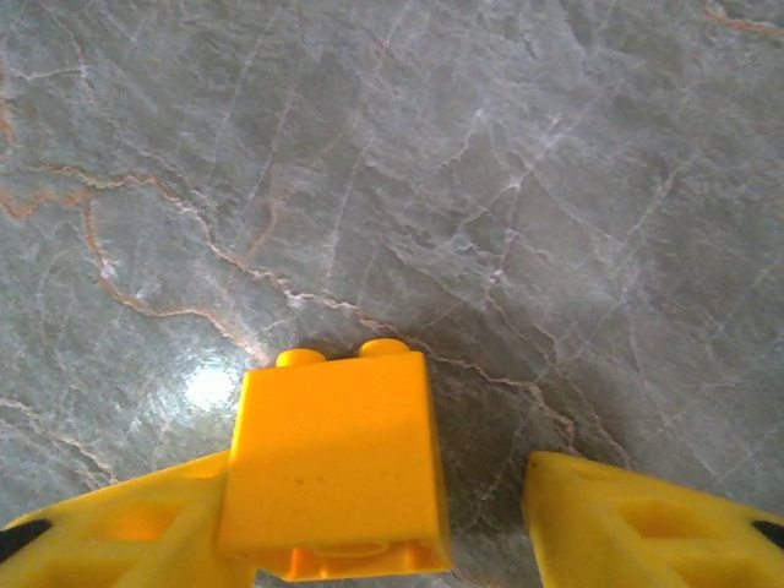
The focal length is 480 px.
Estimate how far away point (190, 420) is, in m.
0.099
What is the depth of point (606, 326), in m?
0.090
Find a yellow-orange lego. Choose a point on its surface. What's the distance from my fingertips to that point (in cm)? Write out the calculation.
Where the fingertips would meet: at (398, 470), depth ≈ 9.3 cm
Yellow-orange lego: at (336, 495), depth ≈ 7.2 cm
Ahead = object depth − fingertip depth = 7.2 − 9.3 = -2.1 cm
Right of the fingertips ≈ -1.0 cm
Down from the fingertips ≈ -0.4 cm
Distance = √(ahead² + right² + down²) = √((-2.1)² + (-1.0)² + (-0.4)²) = 2.4 cm
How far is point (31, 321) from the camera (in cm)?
10.0
